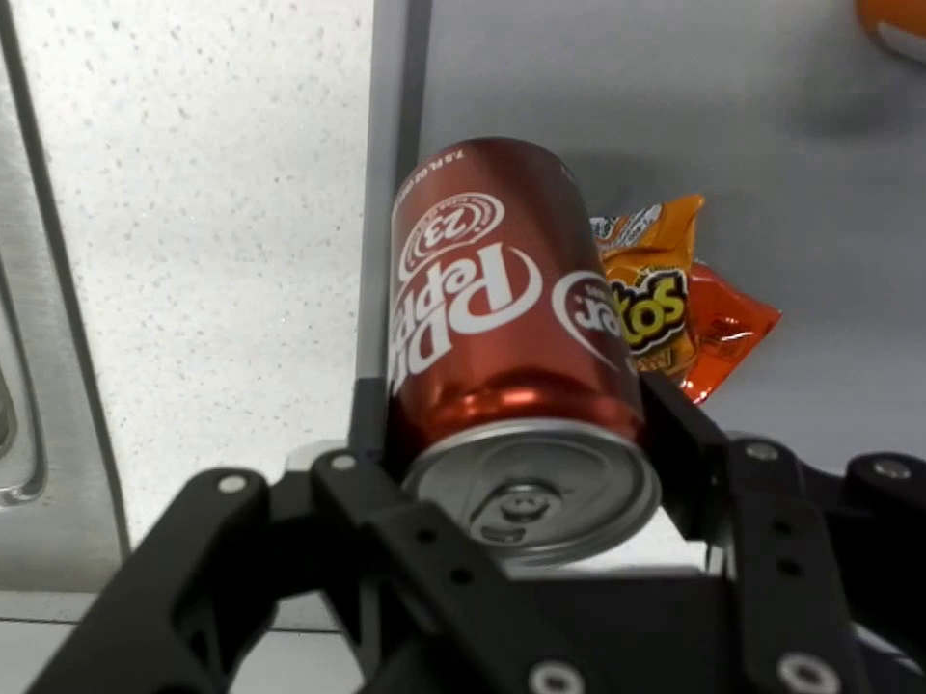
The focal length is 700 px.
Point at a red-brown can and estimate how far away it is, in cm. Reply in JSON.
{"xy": [513, 417], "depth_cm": 13.2}
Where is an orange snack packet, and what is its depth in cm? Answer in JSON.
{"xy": [736, 319], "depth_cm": 28.6}
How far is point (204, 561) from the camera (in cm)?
9.7
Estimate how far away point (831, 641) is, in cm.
7.3
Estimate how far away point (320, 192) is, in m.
0.294
